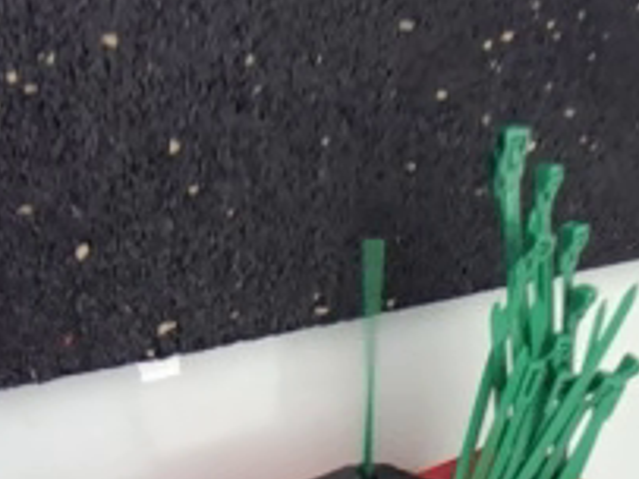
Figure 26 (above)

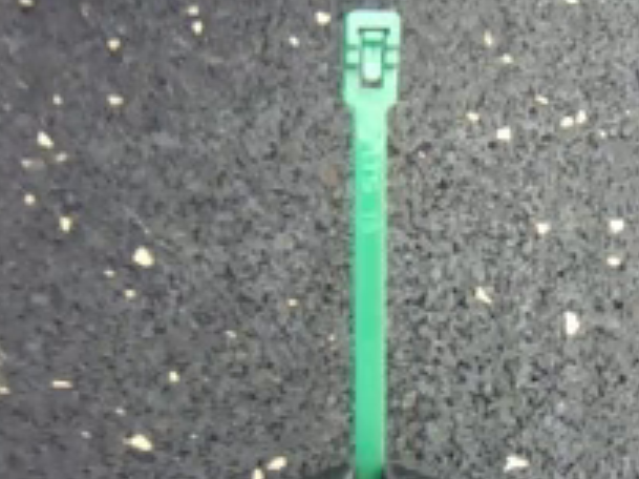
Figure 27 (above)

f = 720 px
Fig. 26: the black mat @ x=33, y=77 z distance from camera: 221 mm
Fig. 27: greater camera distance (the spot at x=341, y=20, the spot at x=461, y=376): the spot at x=341, y=20
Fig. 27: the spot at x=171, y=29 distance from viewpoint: 232 mm
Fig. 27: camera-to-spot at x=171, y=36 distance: 231 mm
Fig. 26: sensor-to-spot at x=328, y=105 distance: 263 mm
